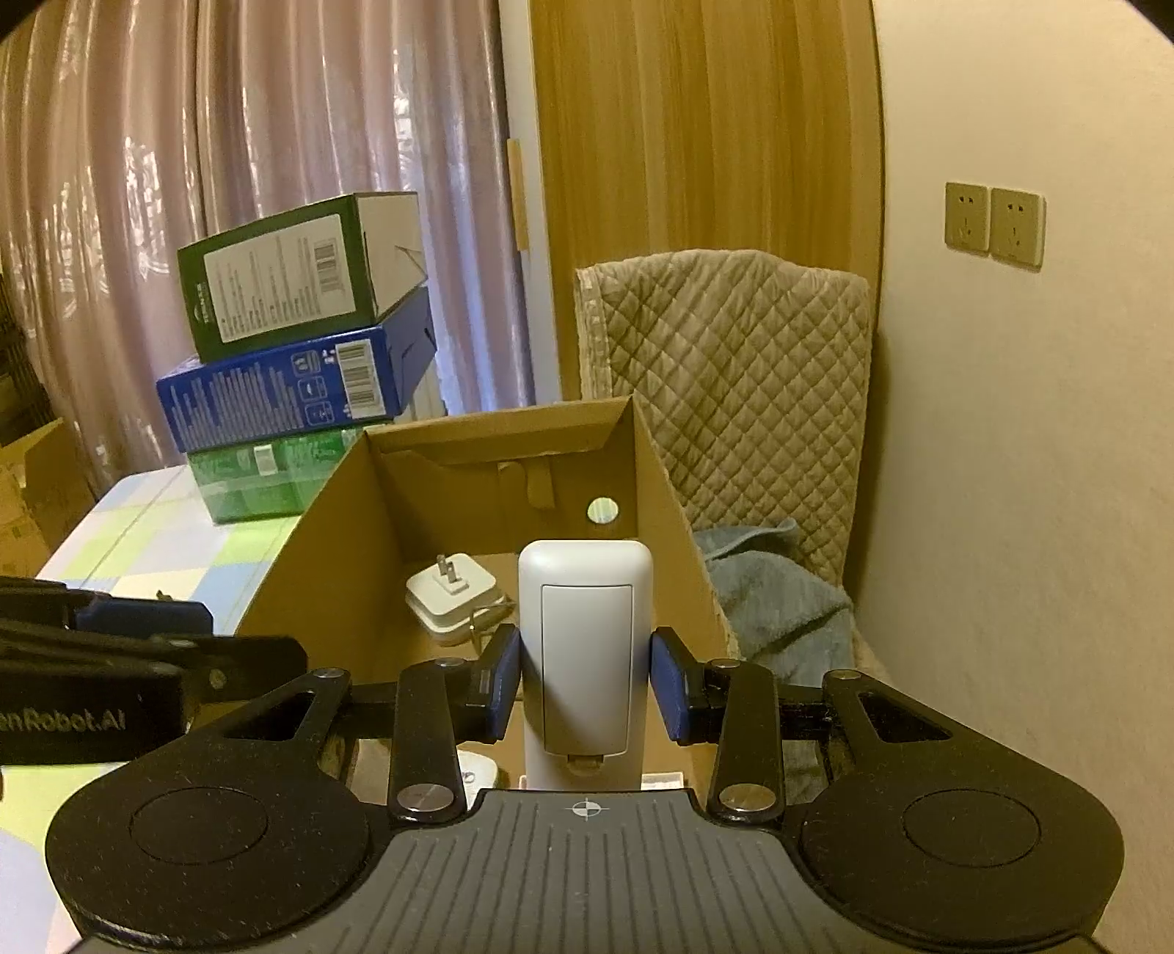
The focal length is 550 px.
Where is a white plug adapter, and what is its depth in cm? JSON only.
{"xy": [450, 591], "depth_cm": 38.2}
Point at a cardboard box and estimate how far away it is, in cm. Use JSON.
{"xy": [315, 269], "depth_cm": 41.7}
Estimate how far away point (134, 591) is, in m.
0.44
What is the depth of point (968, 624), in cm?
63.0
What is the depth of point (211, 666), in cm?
10.7
